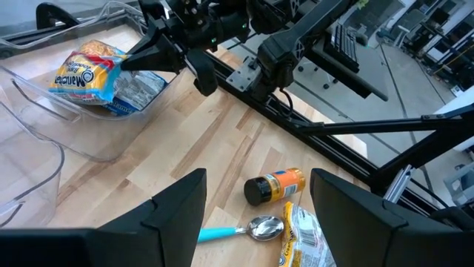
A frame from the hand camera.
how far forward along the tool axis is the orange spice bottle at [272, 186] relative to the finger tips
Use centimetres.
about 24.2cm

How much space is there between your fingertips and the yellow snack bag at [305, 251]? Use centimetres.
about 27.8cm

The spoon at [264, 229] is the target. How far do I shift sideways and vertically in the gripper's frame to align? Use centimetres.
right: 2.7cm, down: 20.2cm

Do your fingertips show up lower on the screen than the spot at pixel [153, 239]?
nope

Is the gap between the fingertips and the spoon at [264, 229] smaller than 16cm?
nope

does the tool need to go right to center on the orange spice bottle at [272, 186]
yep

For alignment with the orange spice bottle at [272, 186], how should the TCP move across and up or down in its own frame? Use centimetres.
right: 4.3cm, down: 15.5cm

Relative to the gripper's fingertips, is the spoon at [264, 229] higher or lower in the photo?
lower

